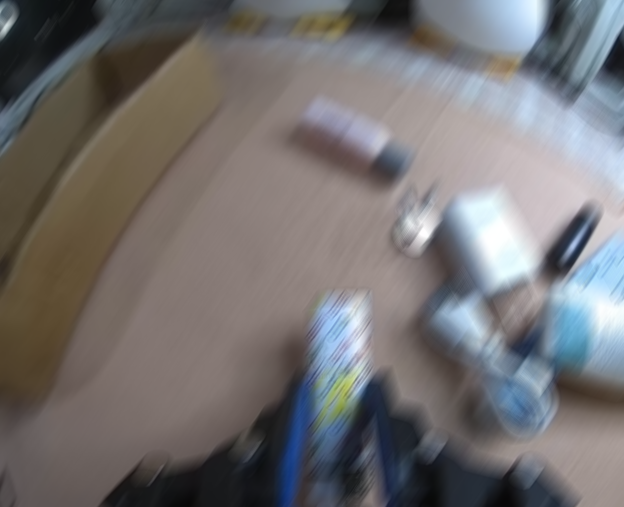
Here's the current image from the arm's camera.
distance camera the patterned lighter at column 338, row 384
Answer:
approx. 0.109 m
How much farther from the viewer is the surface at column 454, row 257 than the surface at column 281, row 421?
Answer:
approx. 0.062 m
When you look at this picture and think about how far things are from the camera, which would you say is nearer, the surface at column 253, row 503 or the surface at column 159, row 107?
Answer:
the surface at column 253, row 503
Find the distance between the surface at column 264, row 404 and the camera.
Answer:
approx. 0.135 m
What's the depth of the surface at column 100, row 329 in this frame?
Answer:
approx. 0.162 m
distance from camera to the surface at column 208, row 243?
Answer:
approx. 0.175 m
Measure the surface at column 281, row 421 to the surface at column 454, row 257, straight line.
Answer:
approx. 0.111 m
